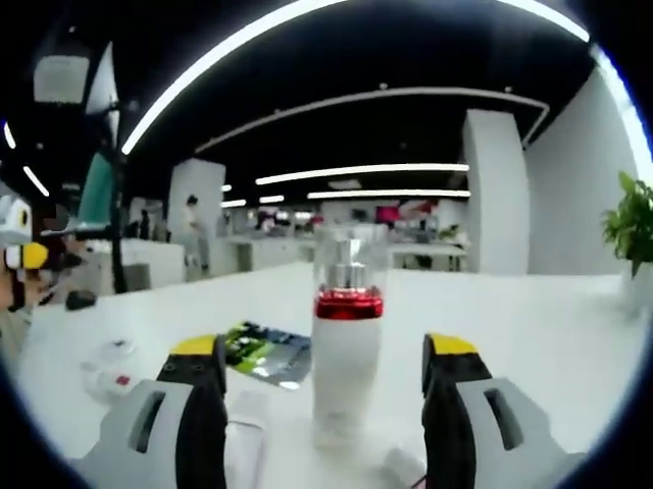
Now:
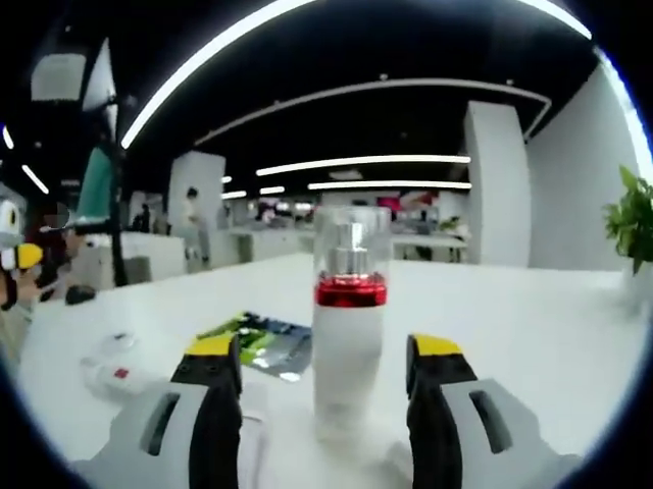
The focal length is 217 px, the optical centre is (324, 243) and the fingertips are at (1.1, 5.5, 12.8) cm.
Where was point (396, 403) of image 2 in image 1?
[394, 411]
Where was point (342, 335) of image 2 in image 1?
[340, 346]
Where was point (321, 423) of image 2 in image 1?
[320, 430]
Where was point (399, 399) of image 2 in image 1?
[398, 407]
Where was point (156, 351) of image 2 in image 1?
[155, 359]
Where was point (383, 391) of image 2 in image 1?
[380, 400]
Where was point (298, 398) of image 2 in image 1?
[297, 406]
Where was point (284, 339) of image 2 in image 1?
[283, 349]
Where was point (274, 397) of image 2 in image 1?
[274, 406]
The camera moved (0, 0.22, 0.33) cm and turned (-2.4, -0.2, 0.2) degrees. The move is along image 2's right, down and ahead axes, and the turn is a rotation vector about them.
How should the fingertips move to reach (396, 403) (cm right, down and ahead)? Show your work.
Same point in image 1: (394, 411)
Lens distortion: too large to triangulate
Depth ≈ 16.7 cm
Right of the camera ≈ 7.3 cm
Down from the camera ≈ 16.4 cm
Offset = (right, down, depth) - fingertips = (7.3, 16.4, 16.7) - (1.1, 5.5, 12.8) = (6.2, 10.9, 3.9) cm
Between the fingers? no
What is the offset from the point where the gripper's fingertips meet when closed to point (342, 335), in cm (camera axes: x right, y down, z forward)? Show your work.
Same point in image 1: (340, 346)
Lens distortion: small
Without the rotation = (340, 346) rotated by (2.4, 0.2, -0.2) degrees = (341, 335)
Disparity in x = 341 - 342 = -1 px, too small to triangulate
Depth ≈ 11.7 cm
Right of the camera ≈ 1.0 cm
Down from the camera ≈ 5.4 cm
Offset = (right, down, depth) - fingertips = (1.0, 5.4, 11.7) - (1.1, 5.5, 12.8) = (-0.1, -0.1, -1.1) cm
Between the fingers? yes
